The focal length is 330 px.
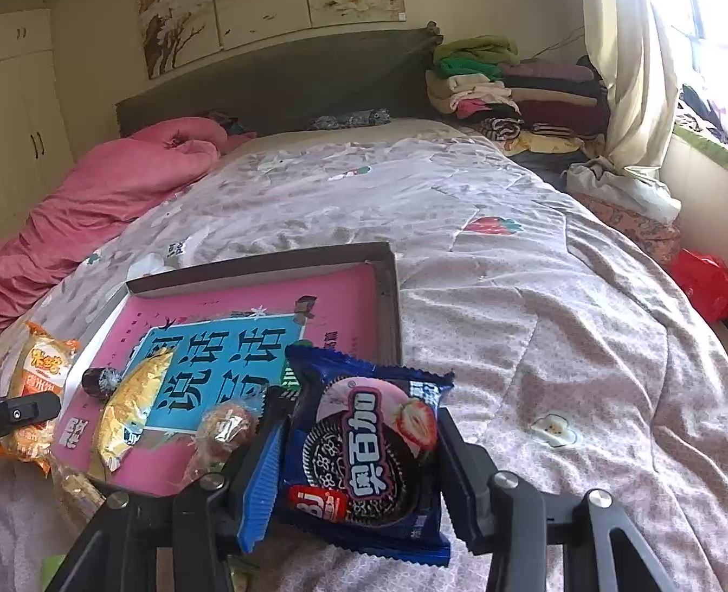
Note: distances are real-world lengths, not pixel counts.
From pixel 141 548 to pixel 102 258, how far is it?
2.233 feet

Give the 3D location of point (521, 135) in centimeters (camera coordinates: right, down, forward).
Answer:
(71.9, -75.4, 128.7)

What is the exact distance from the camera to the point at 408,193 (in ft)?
1.716

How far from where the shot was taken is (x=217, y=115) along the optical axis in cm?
155.4

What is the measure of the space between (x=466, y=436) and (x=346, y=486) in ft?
0.350

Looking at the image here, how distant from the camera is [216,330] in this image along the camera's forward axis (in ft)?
0.863

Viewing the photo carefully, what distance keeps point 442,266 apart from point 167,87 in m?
2.374

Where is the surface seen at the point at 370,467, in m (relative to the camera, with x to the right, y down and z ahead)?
(0.002, 0.050, 0.089)

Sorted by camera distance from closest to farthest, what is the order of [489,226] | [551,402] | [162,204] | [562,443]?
[562,443] < [551,402] < [489,226] < [162,204]

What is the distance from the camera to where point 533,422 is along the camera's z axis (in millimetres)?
177

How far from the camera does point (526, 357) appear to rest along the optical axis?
20.4cm

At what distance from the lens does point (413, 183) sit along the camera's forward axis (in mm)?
571

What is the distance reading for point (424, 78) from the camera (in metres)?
1.615

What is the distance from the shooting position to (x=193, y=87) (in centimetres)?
164.1

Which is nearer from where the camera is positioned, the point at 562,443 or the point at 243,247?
the point at 562,443

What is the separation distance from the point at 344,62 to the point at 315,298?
1893 mm

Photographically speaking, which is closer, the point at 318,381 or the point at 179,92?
the point at 318,381

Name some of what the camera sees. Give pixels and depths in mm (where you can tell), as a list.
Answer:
- wall painting [271,0]
- blue cookie packet [369,456]: 91 mm
